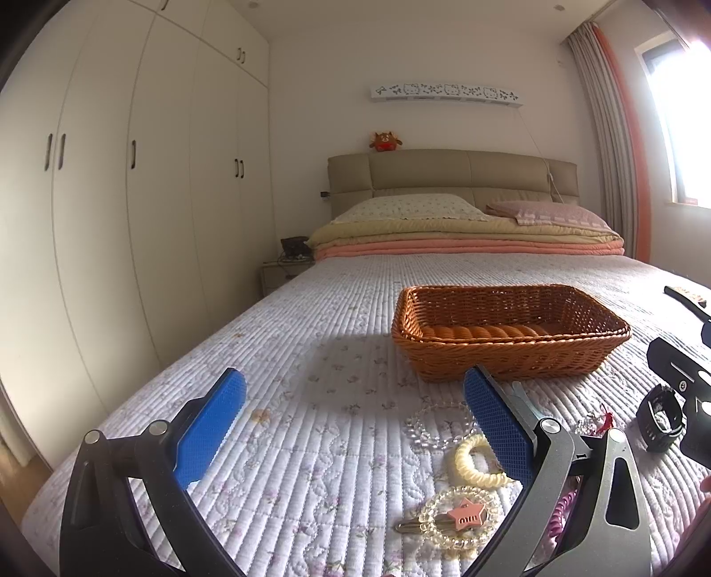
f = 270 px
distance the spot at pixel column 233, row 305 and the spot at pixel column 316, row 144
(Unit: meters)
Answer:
1.307m
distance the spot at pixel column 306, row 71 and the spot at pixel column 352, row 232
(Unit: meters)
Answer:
1.640m
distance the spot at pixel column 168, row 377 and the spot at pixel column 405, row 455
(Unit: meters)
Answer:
0.316m
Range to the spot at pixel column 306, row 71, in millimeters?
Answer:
1652mm
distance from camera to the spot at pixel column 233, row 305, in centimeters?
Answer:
148.5cm
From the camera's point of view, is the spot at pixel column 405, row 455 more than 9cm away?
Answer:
yes
